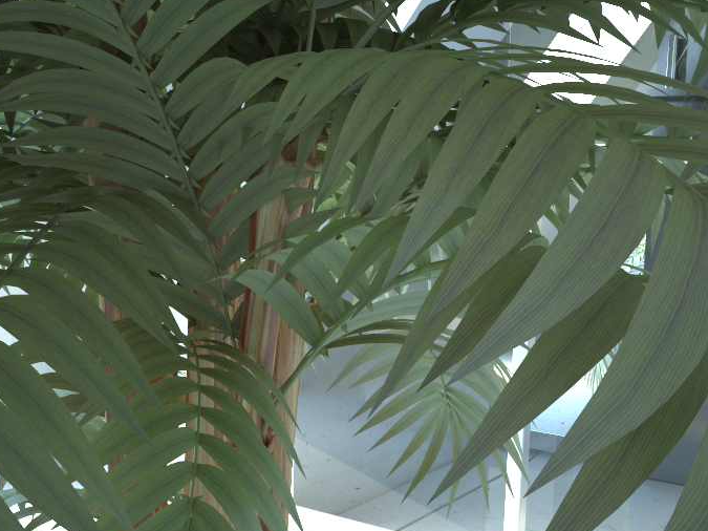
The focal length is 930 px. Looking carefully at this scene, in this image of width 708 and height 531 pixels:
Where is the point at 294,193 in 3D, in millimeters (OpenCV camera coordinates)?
(-31, -37, 490)

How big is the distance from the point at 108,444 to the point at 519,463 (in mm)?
481

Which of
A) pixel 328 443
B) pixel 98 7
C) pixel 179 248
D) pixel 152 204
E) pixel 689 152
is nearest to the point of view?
pixel 689 152

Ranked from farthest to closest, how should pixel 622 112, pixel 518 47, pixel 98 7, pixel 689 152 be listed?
pixel 98 7 > pixel 518 47 > pixel 622 112 > pixel 689 152

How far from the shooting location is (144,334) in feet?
1.62

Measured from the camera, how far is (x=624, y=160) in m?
0.21

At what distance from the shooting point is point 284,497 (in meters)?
0.43

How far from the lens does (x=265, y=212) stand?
500mm

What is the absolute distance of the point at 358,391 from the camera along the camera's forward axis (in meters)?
1.98

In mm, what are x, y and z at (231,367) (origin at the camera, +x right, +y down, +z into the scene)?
(-64, 53, 487)

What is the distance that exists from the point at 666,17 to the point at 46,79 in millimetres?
370

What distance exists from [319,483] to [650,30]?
116 centimetres

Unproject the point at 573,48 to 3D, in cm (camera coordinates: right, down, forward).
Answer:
(40, -39, 168)

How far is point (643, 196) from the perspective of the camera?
0.20 meters

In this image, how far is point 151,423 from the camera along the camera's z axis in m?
0.43

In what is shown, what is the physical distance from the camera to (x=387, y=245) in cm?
31

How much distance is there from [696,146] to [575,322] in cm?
6

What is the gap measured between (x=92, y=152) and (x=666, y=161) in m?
0.32

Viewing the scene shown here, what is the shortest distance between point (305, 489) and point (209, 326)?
1556 millimetres

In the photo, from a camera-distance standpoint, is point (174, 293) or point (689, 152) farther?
point (174, 293)

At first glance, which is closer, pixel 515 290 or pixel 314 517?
pixel 515 290

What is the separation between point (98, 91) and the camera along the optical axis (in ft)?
1.51
